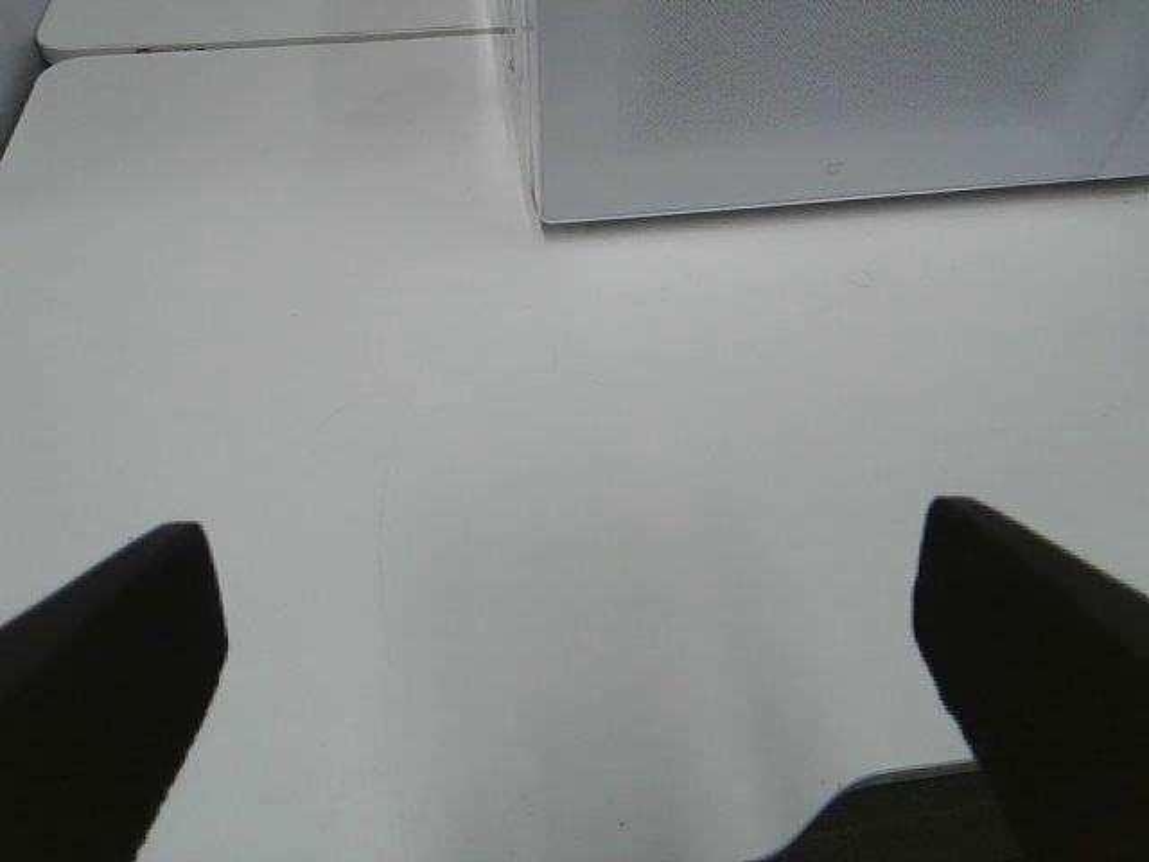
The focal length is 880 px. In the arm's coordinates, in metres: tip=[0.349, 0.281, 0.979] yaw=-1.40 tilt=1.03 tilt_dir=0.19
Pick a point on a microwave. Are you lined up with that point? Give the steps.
Microwave: pixel (659, 106)
Going straight down, the gripper lands: below the picture
Gap right in the picture ≈ 0.046 m
Gap up in the picture ≈ 0.360 m
Picture right, in the arm's axes = (cos(yaw), sin(yaw)) = (cos(-1.40), sin(-1.40)) = (0.170, -0.985)
Picture up, in the arm's axes = (-sin(yaw), cos(yaw)) = (0.985, 0.170)
Move = gap right * picture right + gap up * picture up = 0.046 * (0.170, -0.985) + 0.360 * (0.985, 0.170) = (0.362, 0.016) m
New position = tip + move = (0.349, 0.281) + (0.362, 0.016) = (0.711, 0.297) m
Length of the move = sqrt(0.362^2 + 0.016^2) = 0.362 m
Lined up (within 0.02 m)? 0.362 >= 0.02, so no
